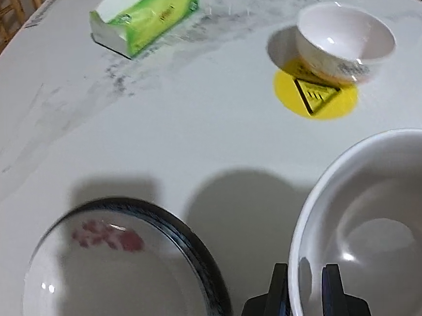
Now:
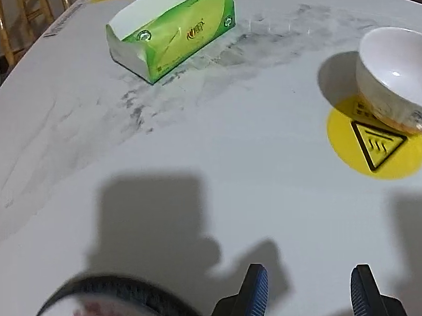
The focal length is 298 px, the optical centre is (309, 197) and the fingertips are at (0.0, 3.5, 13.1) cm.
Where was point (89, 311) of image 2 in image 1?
[85, 230]
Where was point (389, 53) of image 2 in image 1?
[324, 24]
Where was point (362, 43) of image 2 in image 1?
[301, 17]
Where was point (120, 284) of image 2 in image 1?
[111, 204]
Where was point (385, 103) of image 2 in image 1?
[318, 60]
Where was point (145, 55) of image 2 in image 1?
[126, 34]
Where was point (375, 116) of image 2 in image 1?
[312, 72]
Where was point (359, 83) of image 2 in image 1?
[298, 48]
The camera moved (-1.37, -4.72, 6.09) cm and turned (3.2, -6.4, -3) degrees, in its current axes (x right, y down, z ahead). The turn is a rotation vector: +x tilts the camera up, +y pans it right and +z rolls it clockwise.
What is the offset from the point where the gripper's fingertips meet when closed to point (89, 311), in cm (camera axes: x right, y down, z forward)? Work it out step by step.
Same point in image 1: (85, 230)
Lens distortion: too large to triangulate
Depth ≈ 14.8 cm
Right of the camera ≈ -14.6 cm
Down from the camera ≈ 7.7 cm
Offset = (right, down, depth) - fingertips = (-14.6, 7.7, 14.8) - (0.0, 3.5, 13.1) = (-14.6, 4.2, 1.7) cm
Between the fingers? no
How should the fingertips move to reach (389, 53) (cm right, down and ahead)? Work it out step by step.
Same point in image 1: (324, 24)
Lens distortion: too large to triangulate
Depth ≈ 26.8 cm
Right of the camera ≈ 8.1 cm
Down from the camera ≈ -14.4 cm
Offset = (right, down, depth) - fingertips = (8.1, -14.4, 26.8) - (0.0, 3.5, 13.1) = (8.1, -17.9, 13.7) cm
Between the fingers? no
